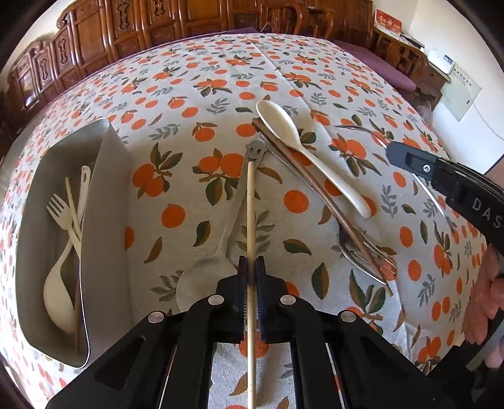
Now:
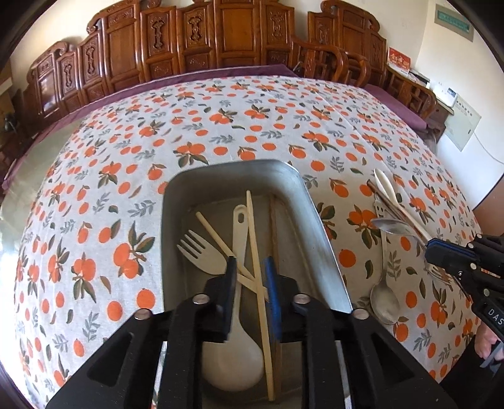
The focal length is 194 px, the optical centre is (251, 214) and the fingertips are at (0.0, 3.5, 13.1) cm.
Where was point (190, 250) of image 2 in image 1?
[54, 210]
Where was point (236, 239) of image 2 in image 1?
[80, 196]
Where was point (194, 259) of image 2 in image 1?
[56, 217]
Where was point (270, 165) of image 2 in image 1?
[98, 126]
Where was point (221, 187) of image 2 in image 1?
[81, 153]
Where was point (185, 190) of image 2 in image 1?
[61, 160]
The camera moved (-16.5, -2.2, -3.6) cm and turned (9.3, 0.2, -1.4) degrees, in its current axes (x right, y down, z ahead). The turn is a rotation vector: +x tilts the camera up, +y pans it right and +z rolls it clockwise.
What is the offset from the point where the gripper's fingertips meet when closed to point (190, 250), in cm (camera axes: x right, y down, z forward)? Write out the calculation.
Same point in image 1: (54, 210)
Lens distortion: too large to triangulate
Depth ≈ 16.5 cm
Right of the camera ≈ -5.4 cm
Down from the camera ≈ 3.3 cm
From the fingertips = (right, down, depth) − fingertips = (-5.4, 3.3, 16.5) − (0.0, 3.5, 13.1) = (-5.4, -0.2, 3.4) cm
Between the fingers? no
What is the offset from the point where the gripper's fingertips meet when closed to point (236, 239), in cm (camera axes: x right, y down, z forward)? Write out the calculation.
Same point in image 1: (80, 196)
Lens distortion: too large to triangulate
Depth ≈ 18.1 cm
Right of the camera = (x − centre x) × depth ÷ focal length = (236 − 251) × 18.1 ÷ 194 = -1.4 cm
Down from the camera = (y − centre y) × depth ÷ focal length = (239 − 214) × 18.1 ÷ 194 = 2.3 cm
From the fingertips = (right, down, depth) − fingertips = (-1.4, 2.3, 18.1) − (0.0, 3.5, 13.1) = (-1.4, -1.2, 5.0) cm
Between the fingers? no
